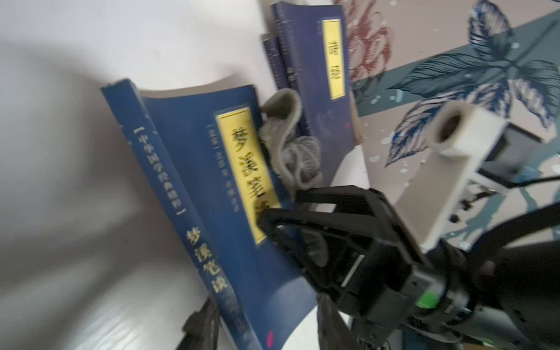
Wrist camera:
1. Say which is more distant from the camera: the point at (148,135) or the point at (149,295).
the point at (149,295)
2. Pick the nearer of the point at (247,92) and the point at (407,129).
the point at (247,92)
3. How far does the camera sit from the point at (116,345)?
10.5 cm
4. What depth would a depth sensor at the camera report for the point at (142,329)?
11.5 cm
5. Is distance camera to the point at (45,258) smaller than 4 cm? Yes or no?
no
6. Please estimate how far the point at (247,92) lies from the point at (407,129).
55.4 cm
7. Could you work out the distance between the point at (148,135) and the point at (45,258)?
5.7 cm
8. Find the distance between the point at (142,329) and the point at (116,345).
1.2 cm
